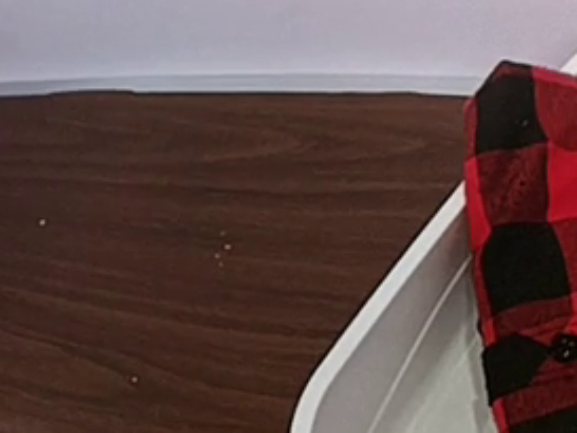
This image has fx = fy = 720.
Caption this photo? Red and black checked fabric draped over the edge of a white tub on a dark wood-grain surface.
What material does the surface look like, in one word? Wood
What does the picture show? A dark brown wood-grain surface with a few pale crumbs, next to a white container with red and black plaid cloth hanging over its side.
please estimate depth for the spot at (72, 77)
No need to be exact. about 61 cm
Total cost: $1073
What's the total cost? $1073
